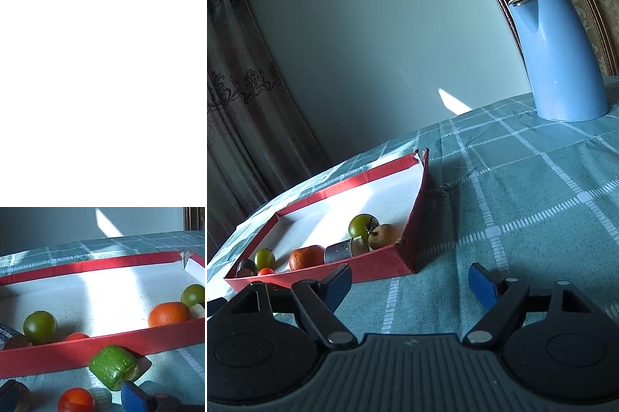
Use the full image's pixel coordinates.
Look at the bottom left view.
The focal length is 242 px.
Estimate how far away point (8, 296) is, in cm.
35.0
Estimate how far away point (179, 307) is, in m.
0.20
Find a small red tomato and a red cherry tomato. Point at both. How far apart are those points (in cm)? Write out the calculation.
Small red tomato: pixel (76, 336), depth ≈ 20.8 cm
Red cherry tomato: pixel (76, 406), depth ≈ 15.2 cm
Gap in the image plane ≈ 4.3 cm
Depth gap = 20.8 - 15.2 = 5.6 cm
Distance = √(gap in the image plane² + depth gap²) = √(4.3² + 5.6²) = 7.1 cm
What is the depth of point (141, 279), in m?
0.35
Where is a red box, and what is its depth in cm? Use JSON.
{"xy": [45, 360], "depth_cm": 19.6}
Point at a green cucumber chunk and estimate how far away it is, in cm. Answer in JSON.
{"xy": [113, 367], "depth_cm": 17.2}
